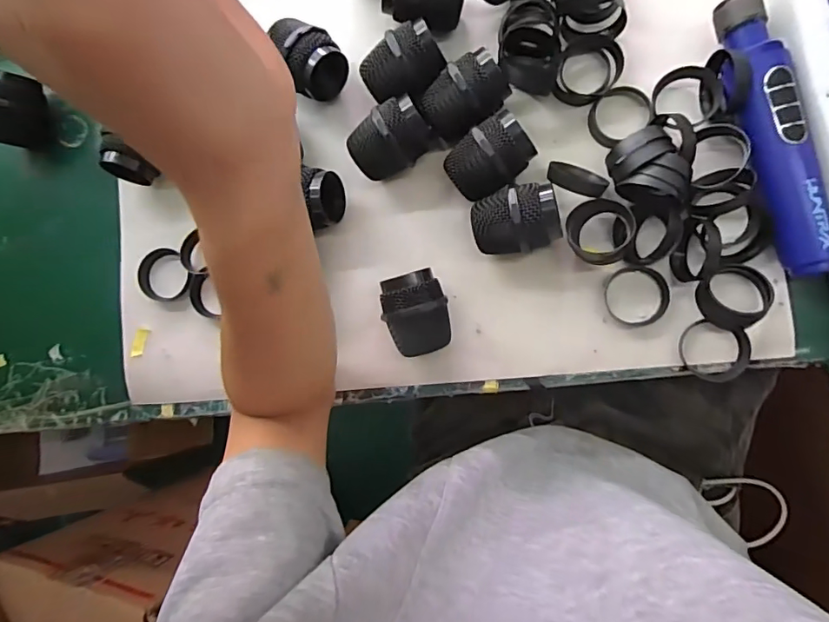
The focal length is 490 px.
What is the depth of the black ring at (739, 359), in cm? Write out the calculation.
Endpoints: (678, 350), (751, 350)
True size ≈ 5.1 cm
Size in pixels = 751 - 678 = 73 px
Depth = focal length × true size / size in pixels = 490 × 5.1 / 73 = 34.2 cm
